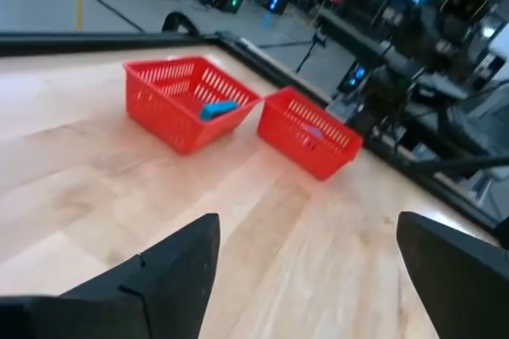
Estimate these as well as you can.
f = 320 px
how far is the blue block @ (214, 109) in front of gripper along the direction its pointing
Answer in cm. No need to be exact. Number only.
30

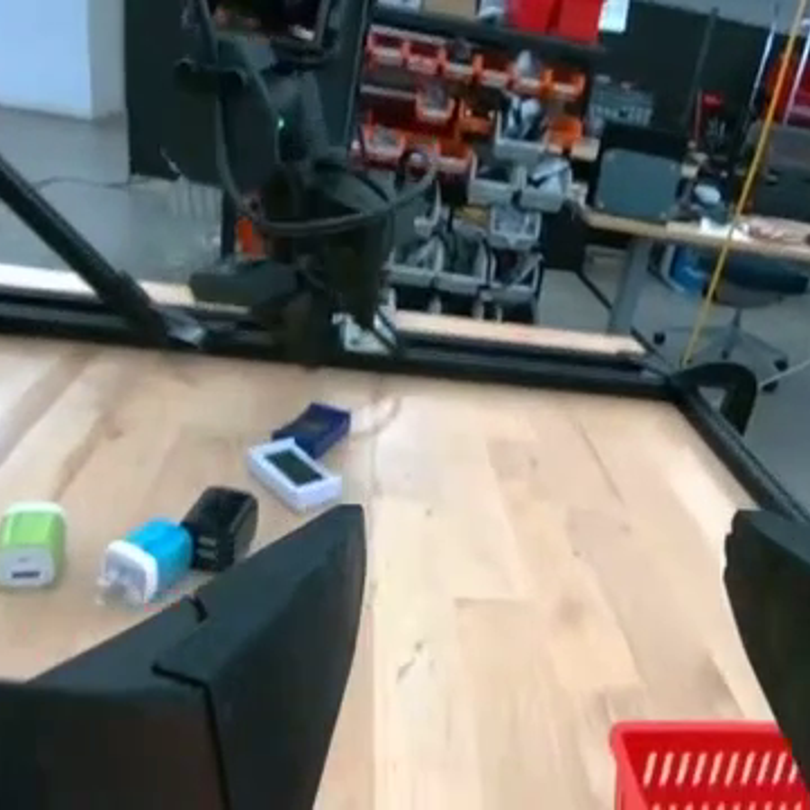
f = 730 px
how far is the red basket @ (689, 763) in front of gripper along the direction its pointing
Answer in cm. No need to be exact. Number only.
12

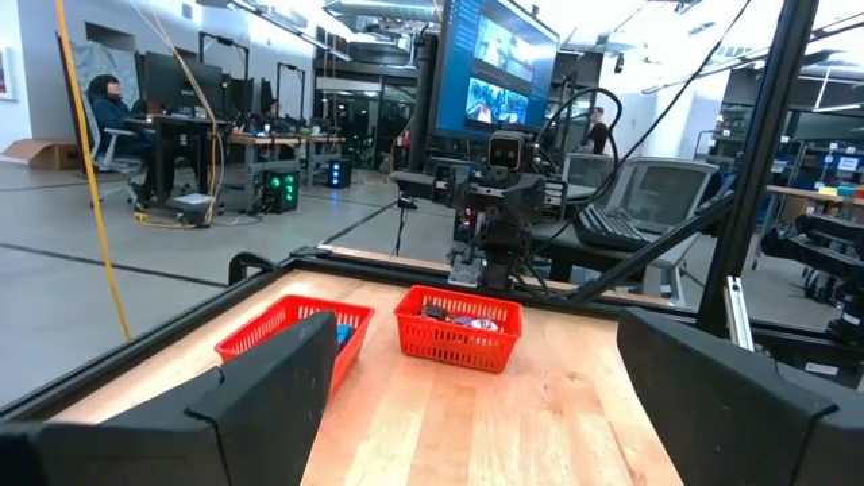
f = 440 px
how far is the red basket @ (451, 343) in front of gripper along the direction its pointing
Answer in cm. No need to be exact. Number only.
35

